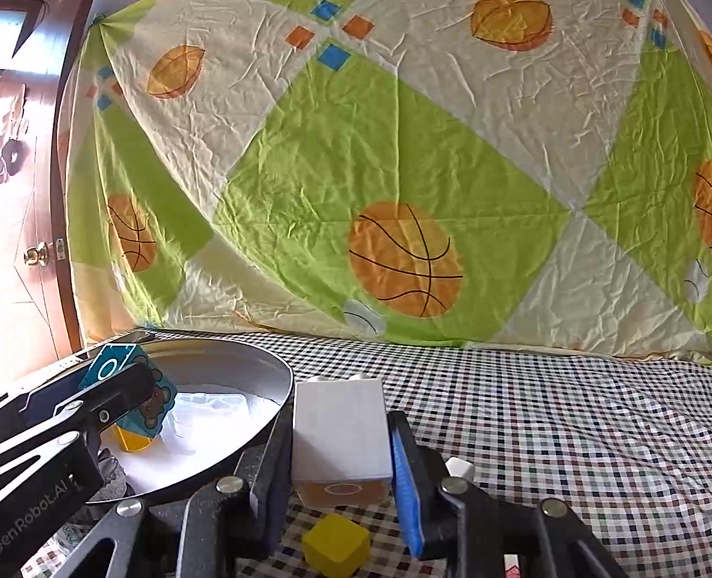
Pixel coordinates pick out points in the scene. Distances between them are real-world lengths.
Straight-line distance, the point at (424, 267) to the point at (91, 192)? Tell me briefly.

About 71.8 centimeters.

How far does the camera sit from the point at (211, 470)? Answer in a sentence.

It's roughly 14.6 centimeters from the lens.

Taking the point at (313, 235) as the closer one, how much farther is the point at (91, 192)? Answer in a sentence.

The point at (91, 192) is farther by 9.0 centimeters.

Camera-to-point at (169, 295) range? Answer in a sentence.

The point at (169, 295) sits about 57.1 centimeters away.

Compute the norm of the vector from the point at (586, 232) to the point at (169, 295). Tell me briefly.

Estimated: 69.3 centimeters.

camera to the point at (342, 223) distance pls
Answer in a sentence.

It's roughly 46.7 centimeters from the lens.

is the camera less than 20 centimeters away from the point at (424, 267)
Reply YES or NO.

NO

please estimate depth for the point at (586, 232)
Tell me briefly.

38.6 centimeters or so.

